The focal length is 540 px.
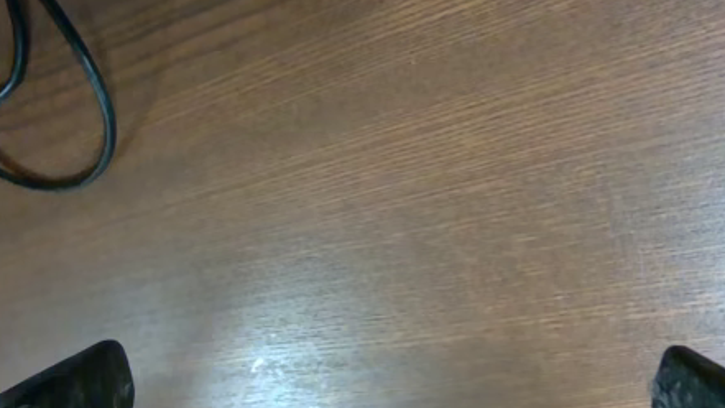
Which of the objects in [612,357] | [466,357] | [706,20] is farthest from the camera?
[466,357]

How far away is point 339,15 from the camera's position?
0.238m

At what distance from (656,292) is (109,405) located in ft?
0.725

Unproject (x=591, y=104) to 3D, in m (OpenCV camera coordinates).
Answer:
(0.094, -0.041, 0.213)

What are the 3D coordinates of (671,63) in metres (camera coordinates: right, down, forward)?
(0.120, -0.054, 0.198)

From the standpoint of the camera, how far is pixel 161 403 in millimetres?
374

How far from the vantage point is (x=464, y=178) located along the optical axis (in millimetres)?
243

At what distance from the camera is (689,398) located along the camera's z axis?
8.3 centimetres

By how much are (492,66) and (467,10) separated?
0.025 metres

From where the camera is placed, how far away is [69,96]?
0.309 metres

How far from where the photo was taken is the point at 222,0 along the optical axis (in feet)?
0.838

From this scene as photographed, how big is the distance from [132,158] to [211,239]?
6.4cm

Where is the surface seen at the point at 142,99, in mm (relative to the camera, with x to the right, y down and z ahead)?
(-118, -57, 292)

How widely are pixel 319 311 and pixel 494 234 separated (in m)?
0.109

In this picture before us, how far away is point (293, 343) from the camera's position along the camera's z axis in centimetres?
31.3

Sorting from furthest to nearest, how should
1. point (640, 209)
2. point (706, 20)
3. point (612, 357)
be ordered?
point (612, 357), point (640, 209), point (706, 20)

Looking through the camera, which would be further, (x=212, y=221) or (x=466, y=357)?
(x=212, y=221)

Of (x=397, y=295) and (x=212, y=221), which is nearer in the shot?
(x=397, y=295)

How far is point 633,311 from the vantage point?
0.236m

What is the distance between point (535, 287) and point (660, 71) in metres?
0.109

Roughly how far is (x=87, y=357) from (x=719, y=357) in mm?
252

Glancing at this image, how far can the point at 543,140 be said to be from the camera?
8.85 inches

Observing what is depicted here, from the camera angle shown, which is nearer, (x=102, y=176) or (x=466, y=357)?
(x=466, y=357)
